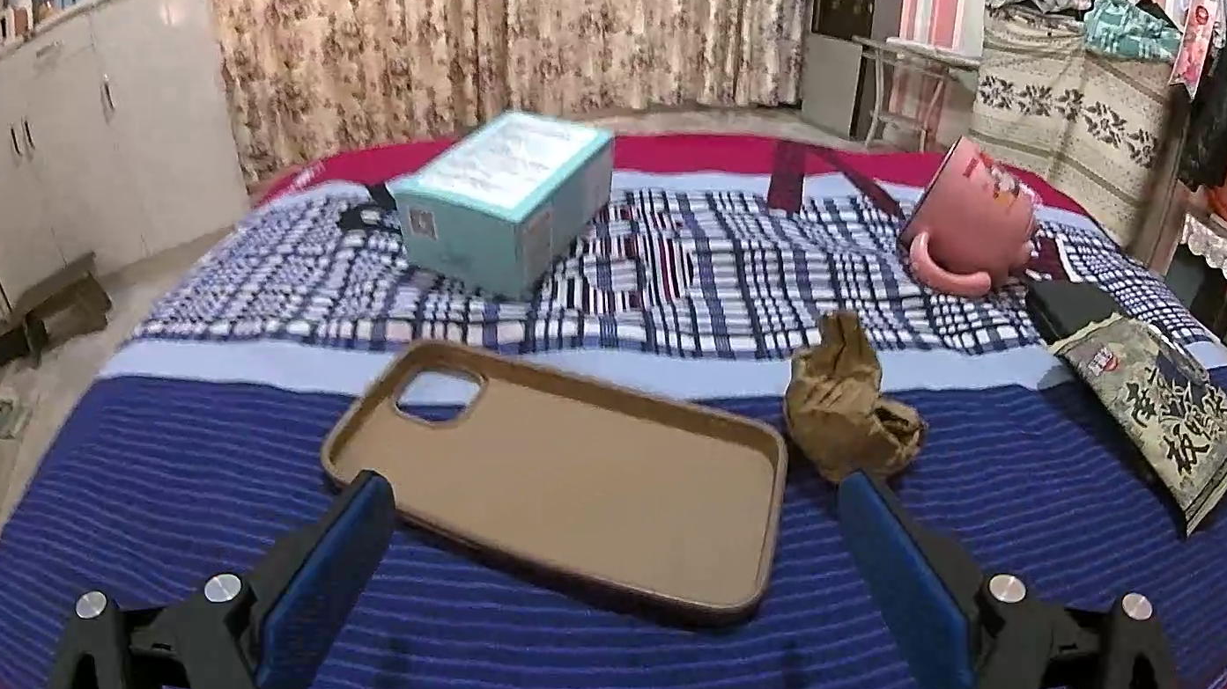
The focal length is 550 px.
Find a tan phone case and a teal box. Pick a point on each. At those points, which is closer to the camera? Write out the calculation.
Tan phone case: at (579, 459), depth: about 17.7 cm
Teal box: at (508, 195), depth: about 23.8 cm
Comparison: 17.7 < 23.8
Closer to the camera: tan phone case
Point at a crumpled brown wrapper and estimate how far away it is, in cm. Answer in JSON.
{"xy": [852, 415], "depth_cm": 15.3}
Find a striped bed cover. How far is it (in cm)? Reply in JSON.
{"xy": [526, 688], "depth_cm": 11.5}
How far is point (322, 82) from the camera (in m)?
1.775
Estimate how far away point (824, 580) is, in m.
0.140
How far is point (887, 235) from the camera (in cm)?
30.5
